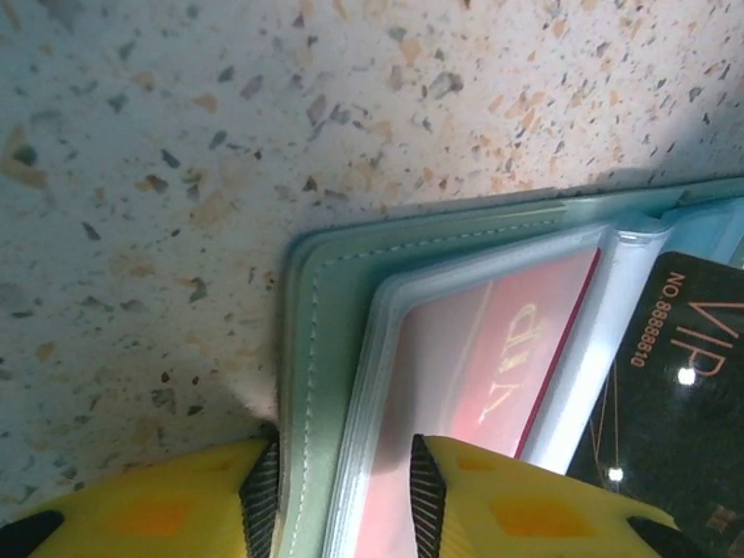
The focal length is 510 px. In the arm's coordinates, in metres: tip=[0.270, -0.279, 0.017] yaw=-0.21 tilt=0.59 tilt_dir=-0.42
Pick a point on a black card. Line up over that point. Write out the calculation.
Black card: pixel (668, 443)
Spot straight below the gripper: (343, 460)
Gap right in the picture ≈ 0.074 m
Gap up in the picture ≈ -0.020 m, after correcting for the viewing angle (in raw pixels, the point is above the landing spot)
Picture right, in the arm's axes = (cos(yaw), sin(yaw)) = (cos(-0.21), sin(-0.21)) = (0.978, -0.208)
Picture up, in the arm's axes = (-sin(yaw), cos(yaw)) = (0.208, 0.978)
Move = gap right · picture right + gap up · picture up = 0.074 · (0.978, -0.208) + (-0.020) · (0.208, 0.978) = (0.068, -0.035) m
New position = tip + move = (0.270, -0.279) + (0.068, -0.035) = (0.338, -0.314) m
Distance to move = √(0.068² + (-0.035)²) = 0.076 m
Already lined up (within 0.02 m)? 0.076 ≥ 0.02, so no
